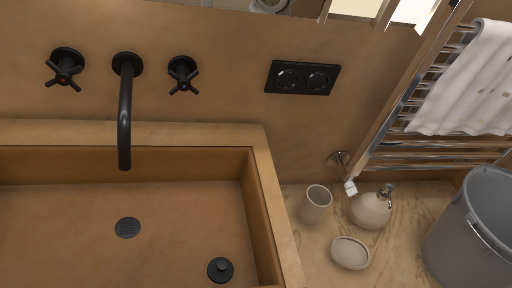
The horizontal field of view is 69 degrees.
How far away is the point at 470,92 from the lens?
795mm

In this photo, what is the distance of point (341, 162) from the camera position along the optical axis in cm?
104.0

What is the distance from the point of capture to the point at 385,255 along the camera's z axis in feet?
3.339

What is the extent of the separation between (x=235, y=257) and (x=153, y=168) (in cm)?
26.3

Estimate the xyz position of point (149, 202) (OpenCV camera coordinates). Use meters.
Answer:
(-0.235, 0.129, 0.817)

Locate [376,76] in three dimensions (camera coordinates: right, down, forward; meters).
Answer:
(0.278, -0.156, 0.855)

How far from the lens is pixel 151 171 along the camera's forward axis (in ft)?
2.707

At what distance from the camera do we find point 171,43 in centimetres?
69.4

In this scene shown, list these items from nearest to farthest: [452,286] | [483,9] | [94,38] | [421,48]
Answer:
[94,38]
[421,48]
[483,9]
[452,286]

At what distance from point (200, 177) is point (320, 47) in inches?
15.70

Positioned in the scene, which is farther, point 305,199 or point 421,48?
point 305,199

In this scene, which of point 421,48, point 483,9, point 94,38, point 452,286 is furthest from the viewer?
point 452,286

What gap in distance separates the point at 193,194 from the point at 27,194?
0.341m

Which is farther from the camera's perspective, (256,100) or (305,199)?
(305,199)

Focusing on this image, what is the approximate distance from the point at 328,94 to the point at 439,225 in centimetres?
46.9

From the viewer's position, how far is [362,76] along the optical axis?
2.777 ft

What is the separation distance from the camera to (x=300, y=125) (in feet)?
3.056

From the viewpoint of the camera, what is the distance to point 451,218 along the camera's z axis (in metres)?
0.916

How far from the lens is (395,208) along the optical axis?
114.2 centimetres

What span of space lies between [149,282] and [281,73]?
0.489m

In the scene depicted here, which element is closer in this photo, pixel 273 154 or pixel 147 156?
pixel 147 156

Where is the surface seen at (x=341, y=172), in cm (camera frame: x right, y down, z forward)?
(23.6, 7.9, 102.3)

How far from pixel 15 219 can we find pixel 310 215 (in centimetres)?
67.0
